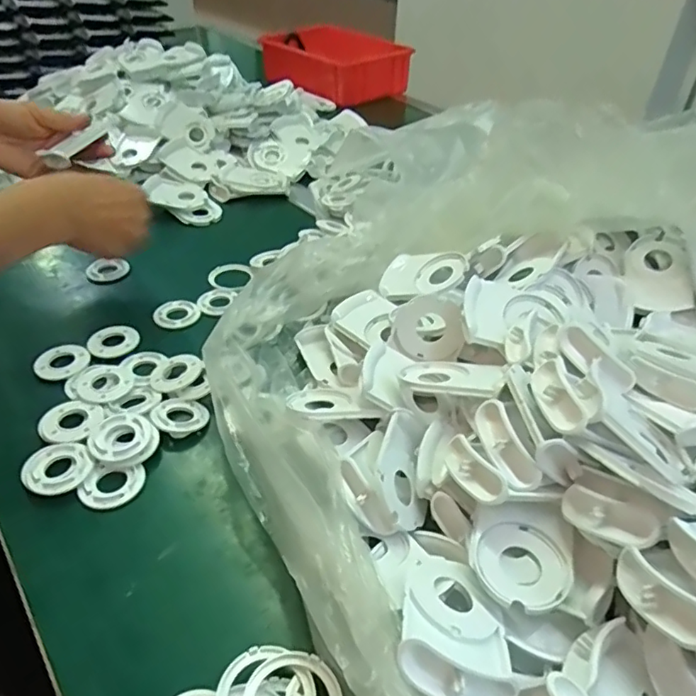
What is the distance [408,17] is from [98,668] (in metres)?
1.81

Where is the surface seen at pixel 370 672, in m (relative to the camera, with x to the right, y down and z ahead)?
(0.010, 0.148, 0.253)

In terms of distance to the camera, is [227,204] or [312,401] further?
[227,204]

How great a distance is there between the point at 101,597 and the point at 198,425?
14.0 centimetres

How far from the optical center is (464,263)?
50.3 cm

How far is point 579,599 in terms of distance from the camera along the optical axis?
0.997 ft

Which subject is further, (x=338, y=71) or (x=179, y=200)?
(x=338, y=71)

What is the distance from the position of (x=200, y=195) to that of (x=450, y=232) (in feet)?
1.16

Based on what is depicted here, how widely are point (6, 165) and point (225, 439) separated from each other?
1.476 feet

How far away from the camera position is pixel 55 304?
22.75 inches

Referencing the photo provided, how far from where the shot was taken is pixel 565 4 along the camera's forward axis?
168.9 cm

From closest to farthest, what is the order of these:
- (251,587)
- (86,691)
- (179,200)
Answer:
(86,691) < (251,587) < (179,200)

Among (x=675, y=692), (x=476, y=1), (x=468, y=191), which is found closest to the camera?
(x=675, y=692)

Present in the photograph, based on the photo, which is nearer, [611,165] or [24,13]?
[611,165]

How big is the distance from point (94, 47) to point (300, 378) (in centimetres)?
95.2

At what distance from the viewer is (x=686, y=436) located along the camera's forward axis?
34.2cm

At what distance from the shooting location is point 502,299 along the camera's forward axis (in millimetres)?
436

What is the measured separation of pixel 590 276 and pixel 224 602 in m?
0.40

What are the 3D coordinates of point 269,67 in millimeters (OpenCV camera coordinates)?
(-172, -615, 1221)

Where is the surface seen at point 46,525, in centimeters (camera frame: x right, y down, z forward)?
(-20.3, 11.9, 37.4)

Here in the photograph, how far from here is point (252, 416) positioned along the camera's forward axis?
424 millimetres

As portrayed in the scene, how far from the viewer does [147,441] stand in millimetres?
414

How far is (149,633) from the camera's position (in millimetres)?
325
